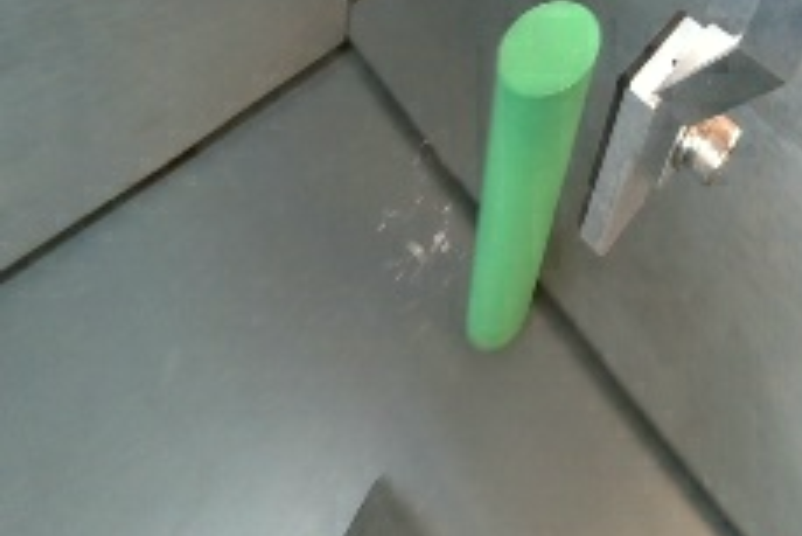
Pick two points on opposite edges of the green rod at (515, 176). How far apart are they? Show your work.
True size: about 15.2 cm
Edges: (471, 342), (562, 0)
Apparent size = sqrt((562 - 471)^2 + (342 - 0)^2) = 354 px
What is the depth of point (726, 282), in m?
0.258
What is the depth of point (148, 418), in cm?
27.5
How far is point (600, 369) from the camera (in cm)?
29.5
